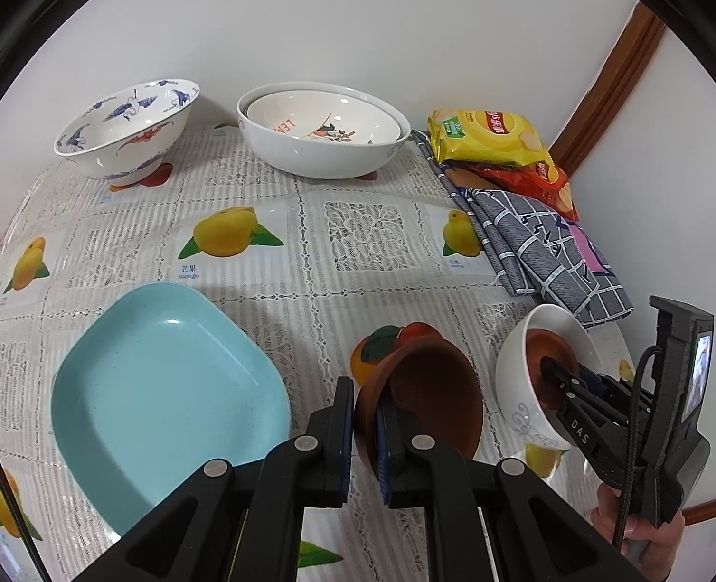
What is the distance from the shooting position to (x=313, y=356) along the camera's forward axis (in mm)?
194

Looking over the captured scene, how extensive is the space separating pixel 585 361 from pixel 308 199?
304 mm

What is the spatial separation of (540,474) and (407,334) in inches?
7.04

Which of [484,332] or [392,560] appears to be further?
[484,332]

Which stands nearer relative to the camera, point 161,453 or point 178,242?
point 161,453

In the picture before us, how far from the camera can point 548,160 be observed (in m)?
0.327

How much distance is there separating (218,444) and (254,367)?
0.053 metres

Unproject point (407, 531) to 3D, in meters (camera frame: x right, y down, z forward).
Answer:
(0.032, 0.156, 0.142)

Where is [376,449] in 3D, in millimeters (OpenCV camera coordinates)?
(6, 54, 89)

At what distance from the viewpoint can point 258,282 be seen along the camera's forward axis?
8.44 inches

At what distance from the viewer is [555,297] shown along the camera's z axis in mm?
233

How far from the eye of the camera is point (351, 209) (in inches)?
11.02

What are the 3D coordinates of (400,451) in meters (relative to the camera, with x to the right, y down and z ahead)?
(0.012, 0.044, 0.072)

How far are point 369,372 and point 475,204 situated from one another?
9.18 inches

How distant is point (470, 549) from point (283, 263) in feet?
0.726

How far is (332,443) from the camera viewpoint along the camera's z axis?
75 mm

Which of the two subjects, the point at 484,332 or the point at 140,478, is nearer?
the point at 140,478

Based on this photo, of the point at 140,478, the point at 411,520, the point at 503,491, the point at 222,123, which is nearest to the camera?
the point at 503,491

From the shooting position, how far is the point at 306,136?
327 mm

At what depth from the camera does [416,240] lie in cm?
28.6

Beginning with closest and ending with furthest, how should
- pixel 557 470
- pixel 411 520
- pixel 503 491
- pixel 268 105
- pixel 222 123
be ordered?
1. pixel 503 491
2. pixel 411 520
3. pixel 557 470
4. pixel 268 105
5. pixel 222 123

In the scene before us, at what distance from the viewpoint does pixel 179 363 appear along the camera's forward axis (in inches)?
6.03

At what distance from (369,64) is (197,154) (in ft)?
0.854
